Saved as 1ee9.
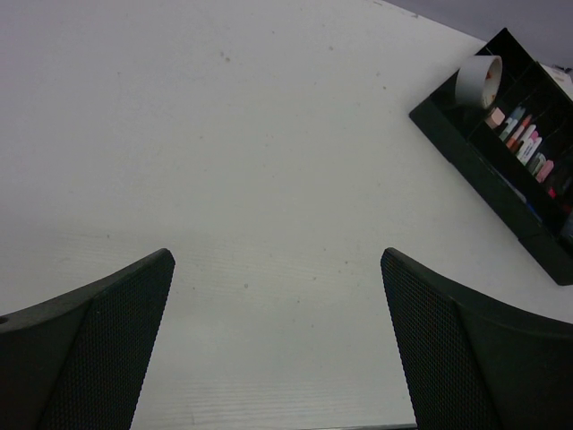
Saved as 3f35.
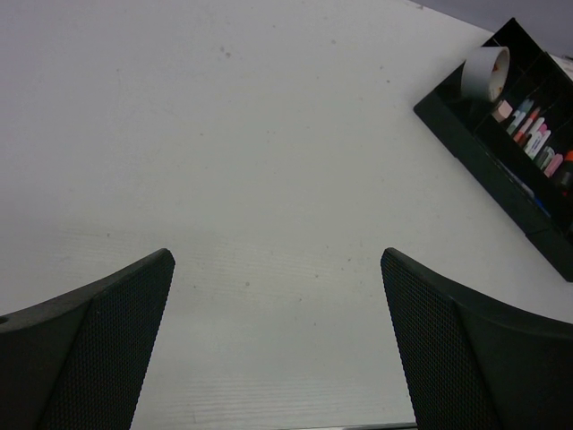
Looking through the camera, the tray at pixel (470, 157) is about 540 millimeters away.
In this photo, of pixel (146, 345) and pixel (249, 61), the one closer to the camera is pixel (146, 345).
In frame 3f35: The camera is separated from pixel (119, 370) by 108 millimeters.
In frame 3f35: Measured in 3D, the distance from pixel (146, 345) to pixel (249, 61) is 443 millimeters.
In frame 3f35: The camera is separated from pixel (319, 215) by 445 millimeters.
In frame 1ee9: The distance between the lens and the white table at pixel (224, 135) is 441 millimeters.
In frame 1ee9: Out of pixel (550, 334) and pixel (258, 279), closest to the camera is pixel (550, 334).
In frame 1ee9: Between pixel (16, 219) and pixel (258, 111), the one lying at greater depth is pixel (258, 111).
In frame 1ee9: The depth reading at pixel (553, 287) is 567 millimeters.
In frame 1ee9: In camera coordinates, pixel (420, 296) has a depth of 104 millimeters.
